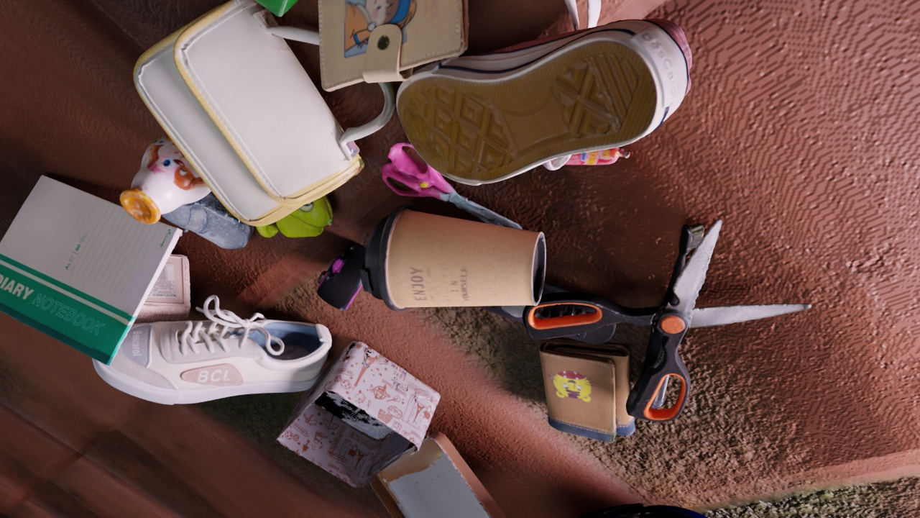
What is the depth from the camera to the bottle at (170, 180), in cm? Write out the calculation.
Edges: (126, 211), (189, 162)
True span across the line of sight ≈ 7.0 cm
Span in the image = √((189 - 126)² + (211 - 162)²) = 80 px
Focal length ≈ 660 px
Distance = focal length × true span / span in the image = 660 × 7.0 / 80 = 57.8 cm
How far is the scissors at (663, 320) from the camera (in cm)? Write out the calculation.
Edges: (524, 322), (807, 306)
True span across the line of sight ≈ 23.8 cm
Span in the image = √((807 - 524)² + (322 - 306)²) = 283 px
Distance = focal length × true span / span in the image = 660 × 23.8 / 283 = 55.5 cm
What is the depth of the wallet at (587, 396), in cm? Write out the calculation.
Edges: (587, 343), (587, 437)
True span across the line of sight ≈ 9.4 cm
Span in the image = 437 - 343 = 94 px
Distance = focal length × true span / span in the image = 660 × 9.4 / 94 = 66.0 cm
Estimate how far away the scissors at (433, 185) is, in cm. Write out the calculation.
Edges: (396, 143), (510, 227)
True span across the line of sight ≈ 12.2 cm
Span in the image = √((510 - 396)² + (227 - 143)²) = 142 px
Distance = focal length × true span / span in the image = 660 × 12.2 / 142 = 56.7 cm
